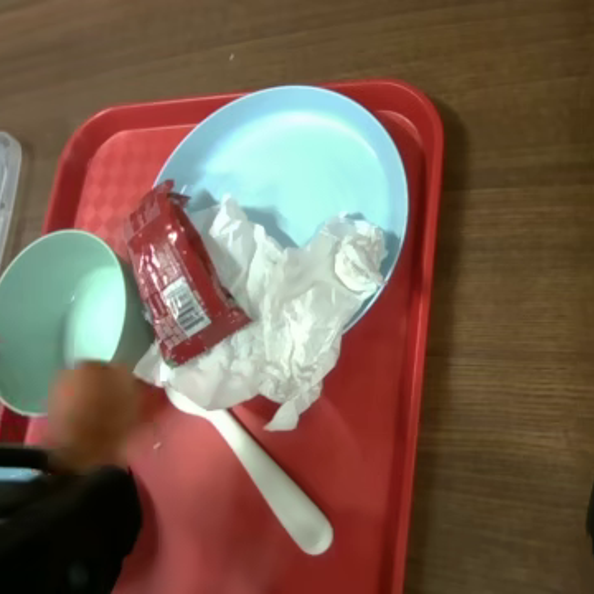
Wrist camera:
In comparison with the pale blue plate located at x=284, y=150, is the red wrapper positioned left or right in the photo?
a) right b) left
b)
Within the camera frame, is the red wrapper situated up or down from the pale blue plate located at x=284, y=150?
a) up b) down
b)
Given a maximum jaw aperture of 0.08 m, is the red wrapper too wide to be grasped between the jaws?
a) No b) Yes
a)
